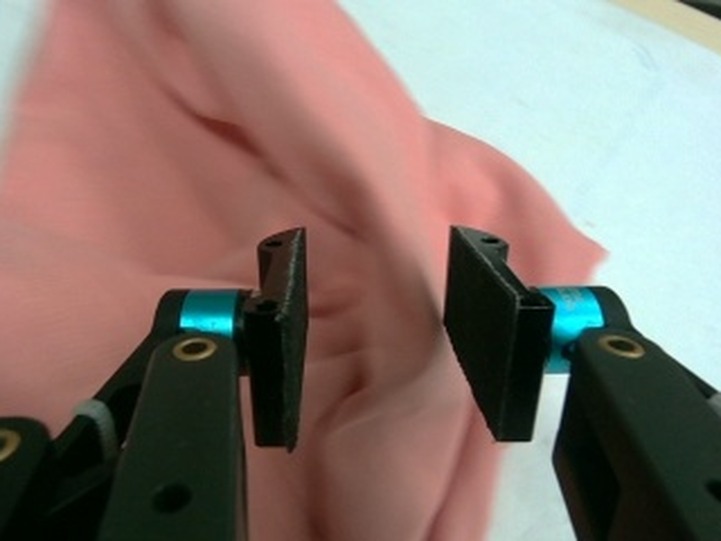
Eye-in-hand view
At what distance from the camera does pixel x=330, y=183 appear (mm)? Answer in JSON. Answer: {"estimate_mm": 145}
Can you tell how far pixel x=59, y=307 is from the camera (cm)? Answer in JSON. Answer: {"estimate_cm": 12.4}
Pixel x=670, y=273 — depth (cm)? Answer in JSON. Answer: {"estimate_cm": 18.5}
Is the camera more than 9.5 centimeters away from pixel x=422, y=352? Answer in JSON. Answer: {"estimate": true}
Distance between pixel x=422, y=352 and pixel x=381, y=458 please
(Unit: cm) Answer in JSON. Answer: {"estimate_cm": 3.0}
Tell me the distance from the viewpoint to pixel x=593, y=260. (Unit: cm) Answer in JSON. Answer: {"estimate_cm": 18.2}
